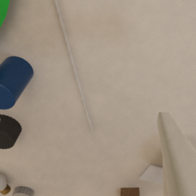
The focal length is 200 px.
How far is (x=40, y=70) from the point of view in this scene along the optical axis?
22.7 centimetres

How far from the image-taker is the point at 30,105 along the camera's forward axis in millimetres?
264

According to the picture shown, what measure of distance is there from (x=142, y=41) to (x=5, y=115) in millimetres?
204

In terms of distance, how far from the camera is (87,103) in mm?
252

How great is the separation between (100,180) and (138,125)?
164 millimetres

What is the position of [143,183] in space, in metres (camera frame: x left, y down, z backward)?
(-0.084, 0.160, -0.364)

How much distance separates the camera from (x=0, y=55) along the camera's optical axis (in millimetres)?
221

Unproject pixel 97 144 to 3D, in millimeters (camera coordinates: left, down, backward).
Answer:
(0, 70, -302)

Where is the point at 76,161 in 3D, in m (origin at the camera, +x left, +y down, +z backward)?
(0.035, 0.106, -0.337)

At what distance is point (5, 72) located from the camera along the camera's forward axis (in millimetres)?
196

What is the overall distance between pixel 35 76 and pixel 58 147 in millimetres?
131

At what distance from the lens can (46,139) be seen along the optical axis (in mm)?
307

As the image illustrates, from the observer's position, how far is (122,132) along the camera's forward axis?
280 mm

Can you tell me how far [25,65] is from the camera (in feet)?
0.712

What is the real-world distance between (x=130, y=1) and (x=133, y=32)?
0.027m

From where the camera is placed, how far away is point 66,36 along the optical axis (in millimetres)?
194

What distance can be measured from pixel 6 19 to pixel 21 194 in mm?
339
